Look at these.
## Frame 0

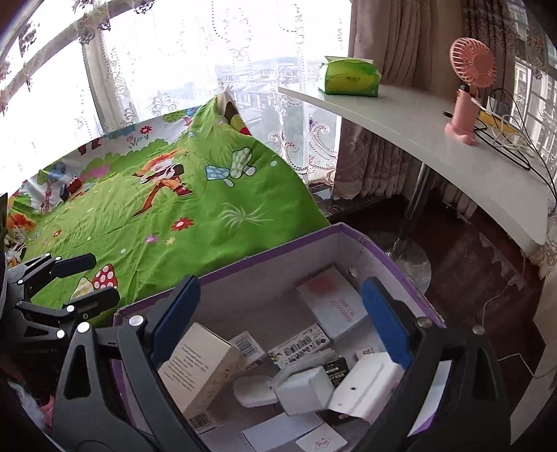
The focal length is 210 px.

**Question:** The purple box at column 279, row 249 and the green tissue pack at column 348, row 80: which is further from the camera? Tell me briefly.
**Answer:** The green tissue pack is deeper.

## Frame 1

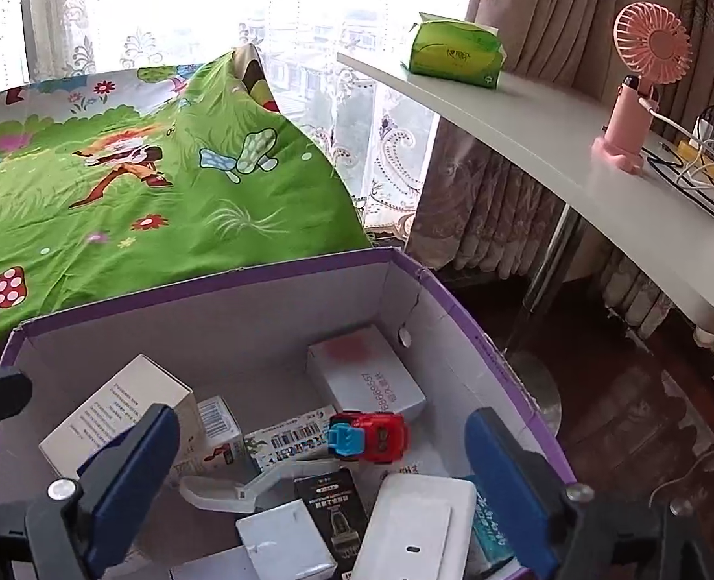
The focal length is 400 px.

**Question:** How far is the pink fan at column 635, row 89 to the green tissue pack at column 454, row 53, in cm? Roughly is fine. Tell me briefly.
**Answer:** About 26 centimetres, straight-line.

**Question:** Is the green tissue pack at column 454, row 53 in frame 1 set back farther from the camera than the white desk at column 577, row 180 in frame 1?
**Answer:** Yes

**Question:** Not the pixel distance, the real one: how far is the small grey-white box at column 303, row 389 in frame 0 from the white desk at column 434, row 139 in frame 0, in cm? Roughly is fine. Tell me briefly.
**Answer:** It comes to 35 centimetres.

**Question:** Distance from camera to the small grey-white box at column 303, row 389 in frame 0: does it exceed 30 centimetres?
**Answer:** No

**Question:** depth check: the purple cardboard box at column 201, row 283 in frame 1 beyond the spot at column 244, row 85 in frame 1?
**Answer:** No

